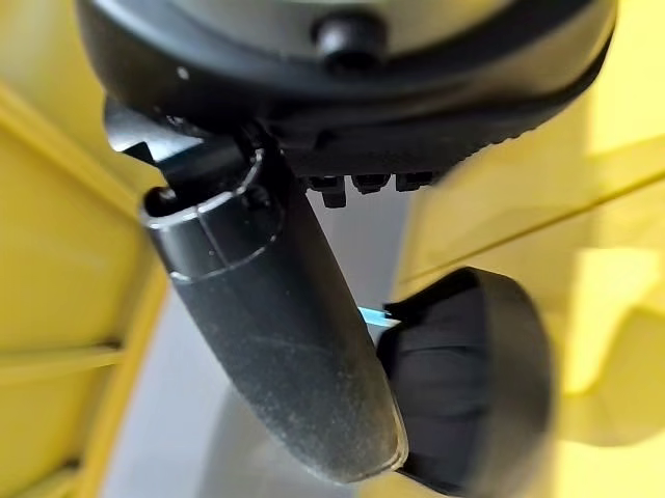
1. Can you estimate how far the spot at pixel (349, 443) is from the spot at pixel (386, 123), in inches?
2.9 in
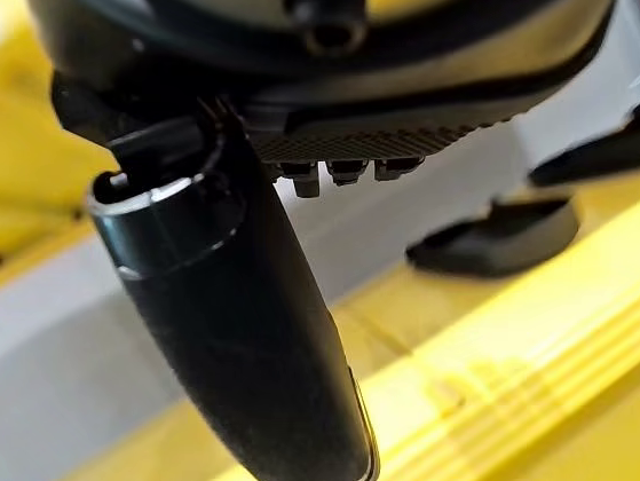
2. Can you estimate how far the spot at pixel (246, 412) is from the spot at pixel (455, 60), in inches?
2.8 in
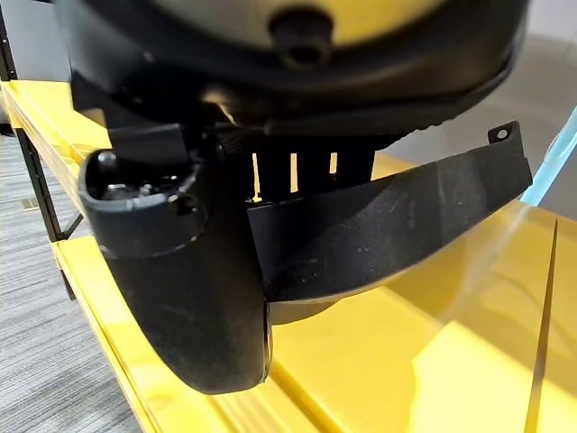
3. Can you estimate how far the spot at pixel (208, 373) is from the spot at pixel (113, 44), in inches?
3.3 in
